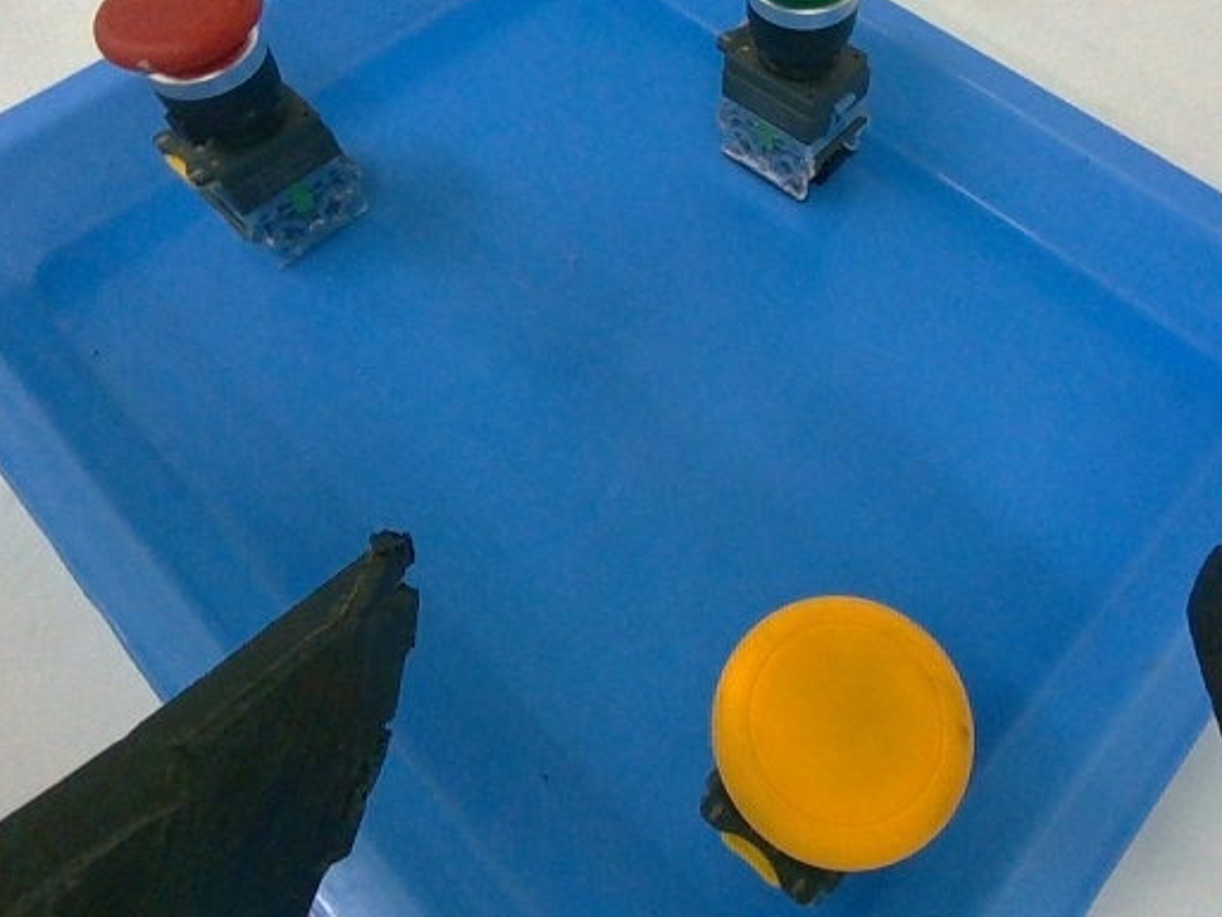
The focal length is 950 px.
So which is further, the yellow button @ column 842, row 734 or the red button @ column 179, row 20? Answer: The red button.
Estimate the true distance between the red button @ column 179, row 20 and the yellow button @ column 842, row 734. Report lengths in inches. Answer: Roughly 8.3 inches.
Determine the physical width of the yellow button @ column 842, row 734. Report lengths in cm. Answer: Roughly 3.8 centimetres.
